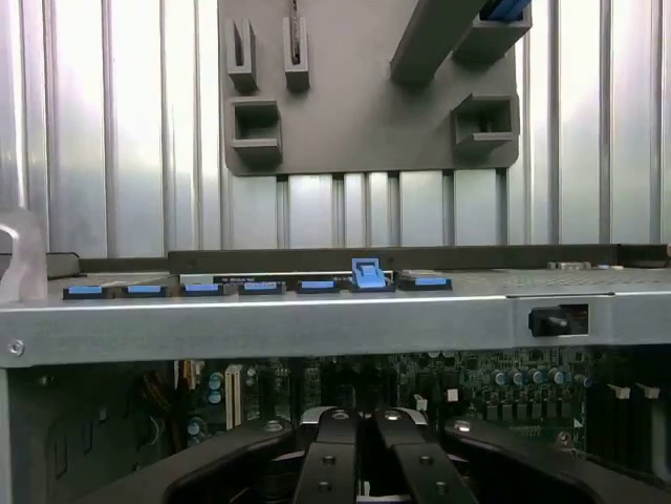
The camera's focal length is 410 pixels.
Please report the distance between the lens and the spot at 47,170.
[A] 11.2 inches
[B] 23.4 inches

[A] 11.2 inches

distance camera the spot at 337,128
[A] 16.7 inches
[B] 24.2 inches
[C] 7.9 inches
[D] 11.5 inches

[D] 11.5 inches

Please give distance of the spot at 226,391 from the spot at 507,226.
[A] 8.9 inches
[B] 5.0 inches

[A] 8.9 inches

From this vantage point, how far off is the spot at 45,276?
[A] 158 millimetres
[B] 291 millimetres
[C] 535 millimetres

[A] 158 millimetres

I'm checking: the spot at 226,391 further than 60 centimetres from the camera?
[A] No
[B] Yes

[A] No

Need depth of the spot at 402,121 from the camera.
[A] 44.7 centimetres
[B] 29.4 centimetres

[B] 29.4 centimetres

